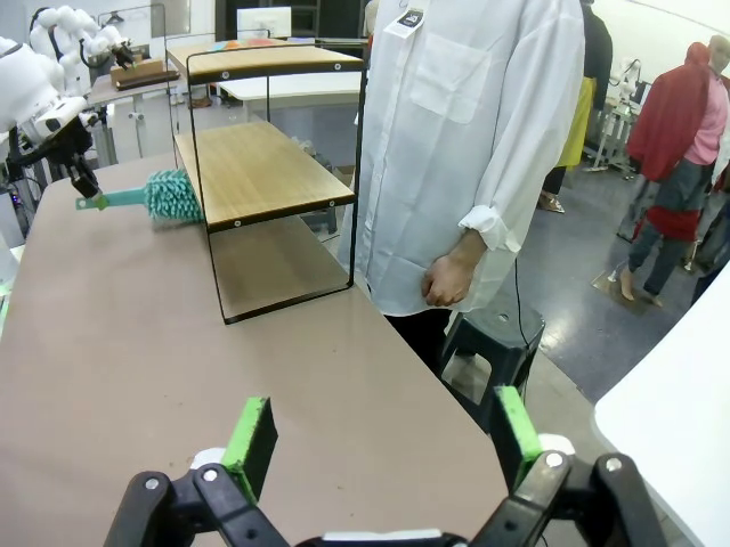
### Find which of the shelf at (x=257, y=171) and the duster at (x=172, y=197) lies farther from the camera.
the duster

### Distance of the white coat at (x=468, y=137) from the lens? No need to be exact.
25 in

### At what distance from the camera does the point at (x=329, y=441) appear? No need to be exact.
17 in

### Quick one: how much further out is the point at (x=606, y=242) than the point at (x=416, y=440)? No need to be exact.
85 in

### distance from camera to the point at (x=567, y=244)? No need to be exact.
99 in

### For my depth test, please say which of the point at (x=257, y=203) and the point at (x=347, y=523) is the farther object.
the point at (x=257, y=203)

